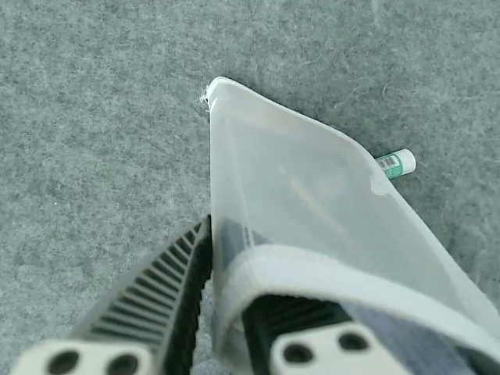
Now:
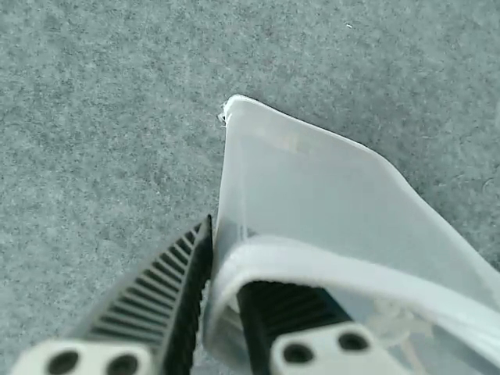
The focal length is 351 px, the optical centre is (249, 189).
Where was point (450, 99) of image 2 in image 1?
[322, 21]
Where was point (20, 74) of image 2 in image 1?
out of view
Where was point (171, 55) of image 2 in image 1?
[23, 64]
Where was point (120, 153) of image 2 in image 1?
[5, 178]
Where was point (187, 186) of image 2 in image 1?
[83, 188]
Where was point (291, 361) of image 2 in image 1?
on the gripper
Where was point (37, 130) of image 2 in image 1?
out of view
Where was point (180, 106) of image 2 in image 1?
[49, 113]
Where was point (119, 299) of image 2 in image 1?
on the gripper
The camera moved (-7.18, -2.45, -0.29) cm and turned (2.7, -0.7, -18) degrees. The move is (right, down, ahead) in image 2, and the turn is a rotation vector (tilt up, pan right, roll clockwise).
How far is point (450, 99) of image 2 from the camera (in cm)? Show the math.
Match in image 1: (322, 21)
Lens distortion: small
With the camera's turn undone = (322, 21) rotated by (-2.7, 0.7, 18) degrees = (370, 71)
Parallax in x = 370 - 450 = -80 px
Pixels from centre = 370 - 249 = 121 px
Depth = (focal length * move right - pixels from centre * move ahead) / parallax = (351 * (-7.18) - 121 * (-0.29)) / (-80) = (-2520.18 - (-35.09)) / (-80) = -2485.09 / (-80) = 31.1 cm
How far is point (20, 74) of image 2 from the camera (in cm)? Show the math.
Match in image 1: out of view, so can't triangulate
Estimated depth: about 26.5 cm
